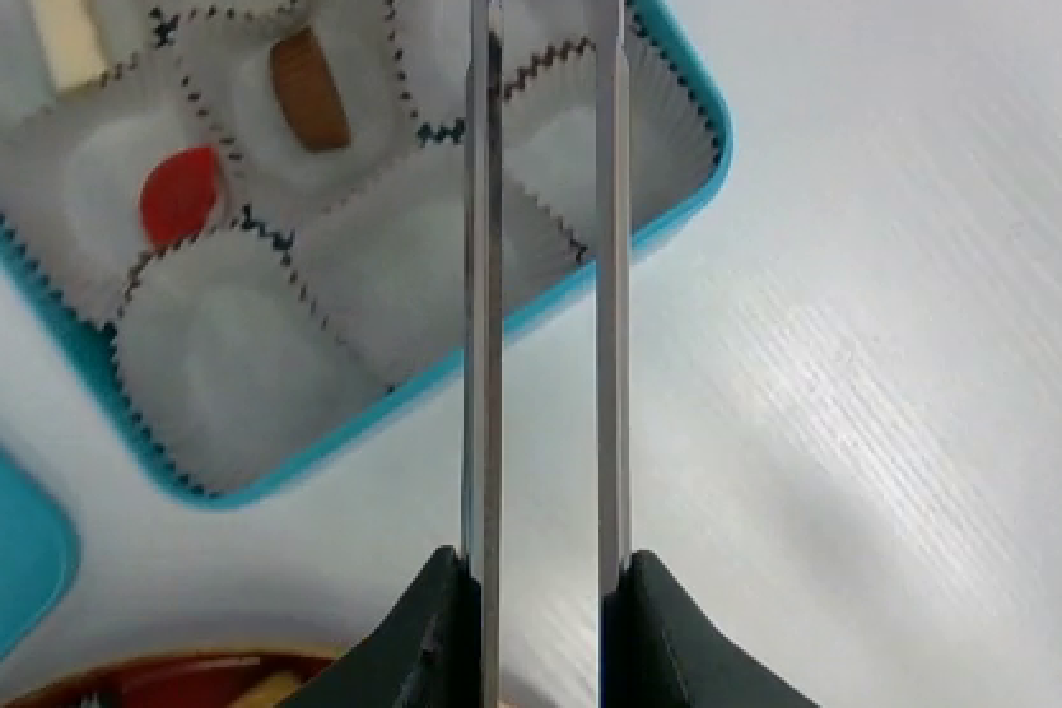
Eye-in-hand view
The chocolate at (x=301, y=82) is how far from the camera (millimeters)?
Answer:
296
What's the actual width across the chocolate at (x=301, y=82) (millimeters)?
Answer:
18
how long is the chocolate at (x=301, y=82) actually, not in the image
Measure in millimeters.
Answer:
34
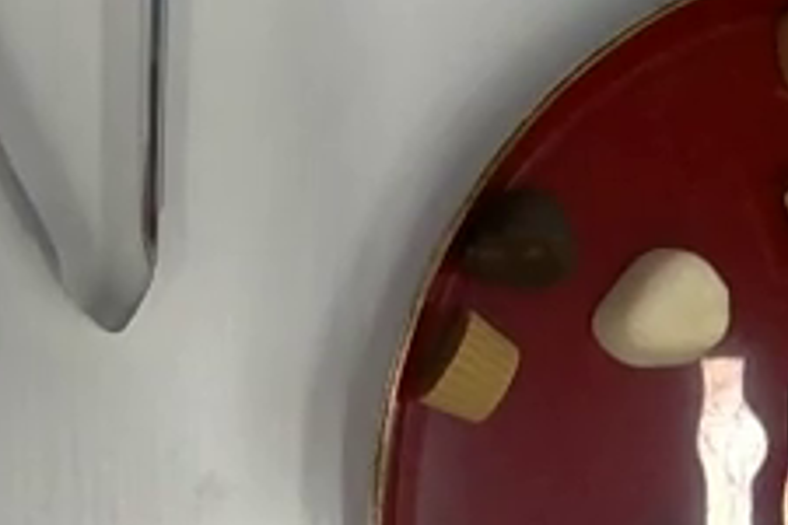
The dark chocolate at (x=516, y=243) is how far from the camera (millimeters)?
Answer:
336
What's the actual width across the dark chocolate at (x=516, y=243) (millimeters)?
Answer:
27
